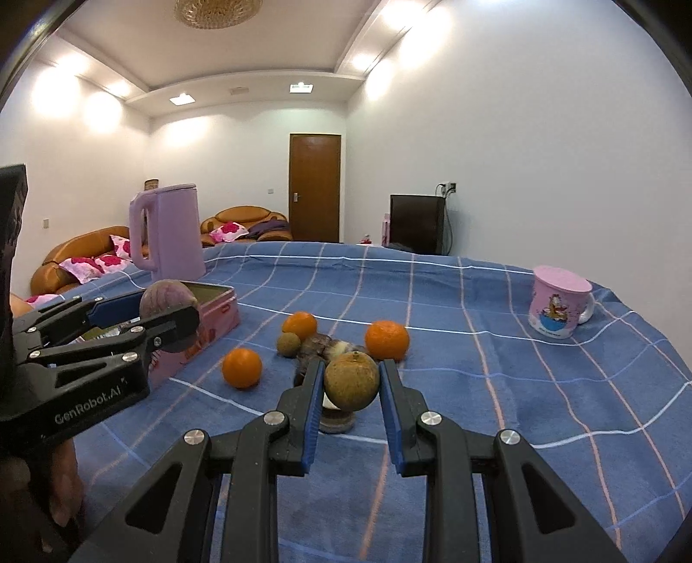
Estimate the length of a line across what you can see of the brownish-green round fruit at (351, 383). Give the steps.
Real size ≈ 2.5 cm
Opposite edges: (344, 354), (358, 410)
Apparent size = sqrt((358 - 344)^2 + (410 - 354)^2) = 58 px
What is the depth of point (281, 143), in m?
3.80
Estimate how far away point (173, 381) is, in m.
0.21
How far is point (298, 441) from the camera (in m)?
0.07
